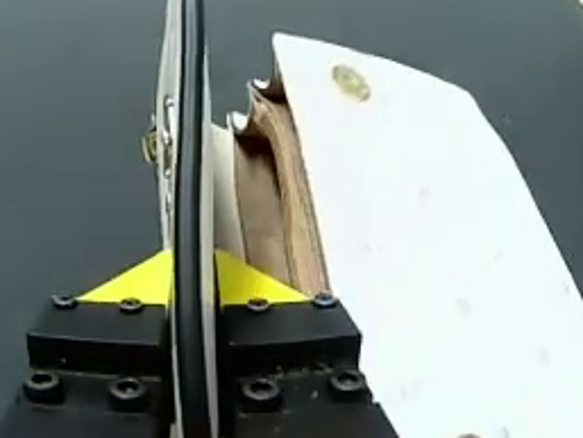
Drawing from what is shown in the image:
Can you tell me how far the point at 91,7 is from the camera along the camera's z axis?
42.4 cm

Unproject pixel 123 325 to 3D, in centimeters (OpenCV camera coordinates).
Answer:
(-2.9, 2.1, 8.4)

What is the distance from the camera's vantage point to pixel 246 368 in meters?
0.085

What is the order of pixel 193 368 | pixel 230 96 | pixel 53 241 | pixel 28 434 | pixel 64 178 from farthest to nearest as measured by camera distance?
1. pixel 230 96
2. pixel 64 178
3. pixel 53 241
4. pixel 193 368
5. pixel 28 434

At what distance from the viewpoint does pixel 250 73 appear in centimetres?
34.4

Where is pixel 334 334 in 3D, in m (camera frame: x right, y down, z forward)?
(0.008, 0.021, 0.086)

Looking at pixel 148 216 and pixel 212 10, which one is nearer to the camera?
pixel 148 216

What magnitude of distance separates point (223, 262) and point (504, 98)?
0.894 ft

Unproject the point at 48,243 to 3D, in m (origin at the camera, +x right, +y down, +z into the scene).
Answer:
(-0.147, 0.022, 0.272)

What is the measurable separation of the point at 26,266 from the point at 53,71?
0.198 metres

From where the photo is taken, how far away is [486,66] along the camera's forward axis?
1.071 feet

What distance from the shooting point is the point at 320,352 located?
86mm

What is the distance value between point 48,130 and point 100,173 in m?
0.072

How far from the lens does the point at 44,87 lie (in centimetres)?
35.6

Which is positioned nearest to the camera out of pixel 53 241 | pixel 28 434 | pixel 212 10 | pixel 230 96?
pixel 28 434

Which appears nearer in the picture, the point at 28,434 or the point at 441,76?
the point at 28,434

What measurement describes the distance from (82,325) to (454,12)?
38.5cm

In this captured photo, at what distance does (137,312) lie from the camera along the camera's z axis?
0.292 ft

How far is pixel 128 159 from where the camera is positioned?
1.002 ft

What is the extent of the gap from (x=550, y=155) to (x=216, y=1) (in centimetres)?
31.5

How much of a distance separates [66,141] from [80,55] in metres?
0.110

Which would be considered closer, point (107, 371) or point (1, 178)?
point (107, 371)

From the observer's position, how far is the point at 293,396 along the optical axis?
8.0 cm
